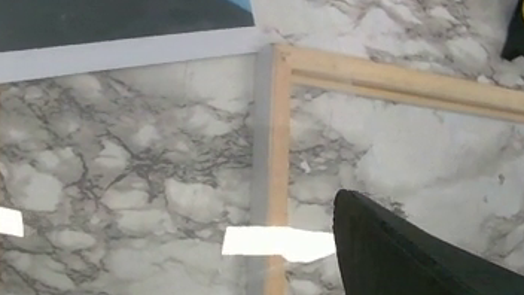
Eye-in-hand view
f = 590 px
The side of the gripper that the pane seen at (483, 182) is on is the right.
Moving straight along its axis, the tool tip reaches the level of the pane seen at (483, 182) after 6.9 inches.
